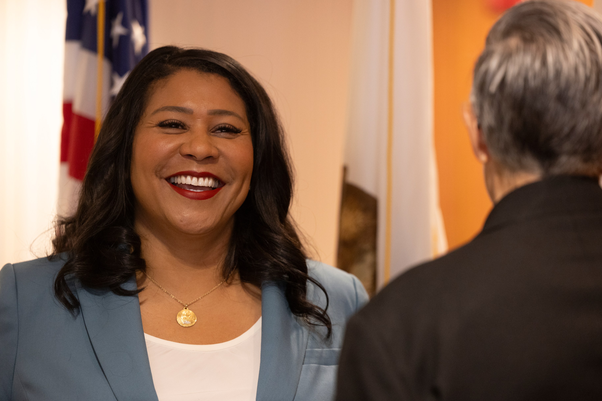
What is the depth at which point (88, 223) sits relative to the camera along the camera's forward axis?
181 centimetres

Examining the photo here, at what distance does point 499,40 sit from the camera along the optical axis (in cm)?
81

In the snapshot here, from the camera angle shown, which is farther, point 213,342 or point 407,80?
point 407,80

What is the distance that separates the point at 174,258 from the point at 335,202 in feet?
6.90

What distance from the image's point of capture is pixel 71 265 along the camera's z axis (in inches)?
66.6

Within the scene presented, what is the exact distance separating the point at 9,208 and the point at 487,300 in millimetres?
3217

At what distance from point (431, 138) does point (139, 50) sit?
5.40 feet

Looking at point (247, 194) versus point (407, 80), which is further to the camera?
point (407, 80)

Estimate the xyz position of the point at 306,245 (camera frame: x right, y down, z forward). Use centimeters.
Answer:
(3, 28, 353)

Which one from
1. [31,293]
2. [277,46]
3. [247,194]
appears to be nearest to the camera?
[31,293]

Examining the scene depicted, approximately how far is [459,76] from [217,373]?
6.67ft

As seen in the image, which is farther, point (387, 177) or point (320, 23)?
point (320, 23)

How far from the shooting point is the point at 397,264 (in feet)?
8.46

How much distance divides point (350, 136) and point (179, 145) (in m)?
1.11

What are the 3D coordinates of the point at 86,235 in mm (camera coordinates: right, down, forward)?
(-670, 108, 1775)

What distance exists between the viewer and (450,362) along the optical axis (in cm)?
74

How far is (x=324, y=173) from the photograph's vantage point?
3.83m

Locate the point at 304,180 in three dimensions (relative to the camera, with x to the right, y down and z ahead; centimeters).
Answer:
(3, -13, 381)

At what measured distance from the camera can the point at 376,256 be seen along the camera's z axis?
8.61ft

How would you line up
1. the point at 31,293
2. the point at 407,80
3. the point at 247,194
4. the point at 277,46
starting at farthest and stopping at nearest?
the point at 277,46, the point at 407,80, the point at 247,194, the point at 31,293

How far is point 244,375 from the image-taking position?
1657 mm

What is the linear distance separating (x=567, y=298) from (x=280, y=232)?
4.44 feet

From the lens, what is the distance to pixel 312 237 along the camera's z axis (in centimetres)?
322
